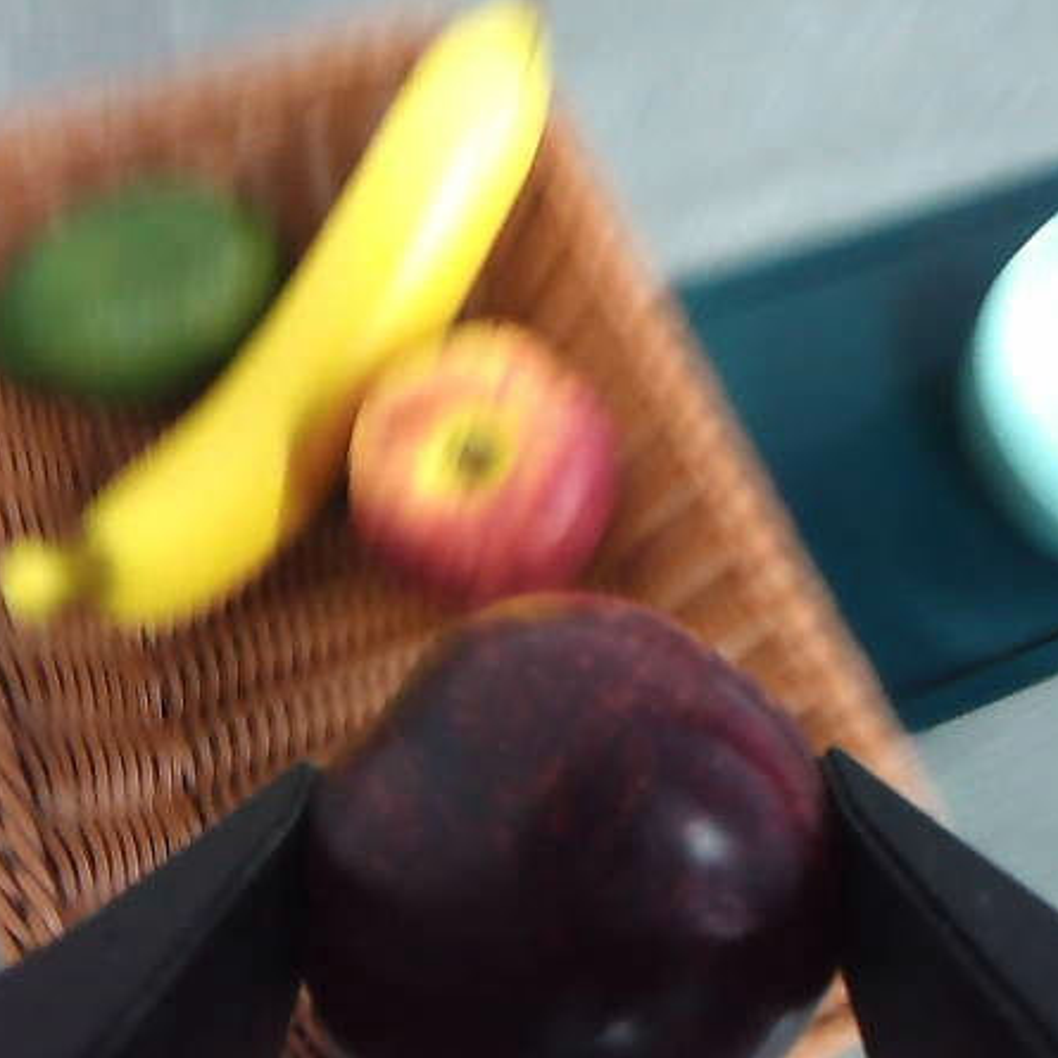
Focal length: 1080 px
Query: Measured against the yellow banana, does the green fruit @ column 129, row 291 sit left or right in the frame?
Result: left
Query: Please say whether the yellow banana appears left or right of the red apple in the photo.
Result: left
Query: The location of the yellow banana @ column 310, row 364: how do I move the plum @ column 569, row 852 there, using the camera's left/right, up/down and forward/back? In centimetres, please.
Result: 7.0 to the left; 7.3 up; 19.2 forward
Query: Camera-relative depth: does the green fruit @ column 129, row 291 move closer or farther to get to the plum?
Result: closer
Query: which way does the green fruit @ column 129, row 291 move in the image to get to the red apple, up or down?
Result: down
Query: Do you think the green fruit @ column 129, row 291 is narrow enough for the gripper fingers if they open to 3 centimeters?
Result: No
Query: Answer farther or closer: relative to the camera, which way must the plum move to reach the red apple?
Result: farther
